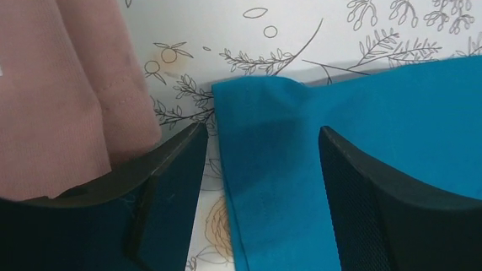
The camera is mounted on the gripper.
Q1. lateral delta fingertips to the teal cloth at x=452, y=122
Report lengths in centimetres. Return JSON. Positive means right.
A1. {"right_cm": 10.7}

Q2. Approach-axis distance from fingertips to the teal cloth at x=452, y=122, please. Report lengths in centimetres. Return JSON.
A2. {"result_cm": 2.3}

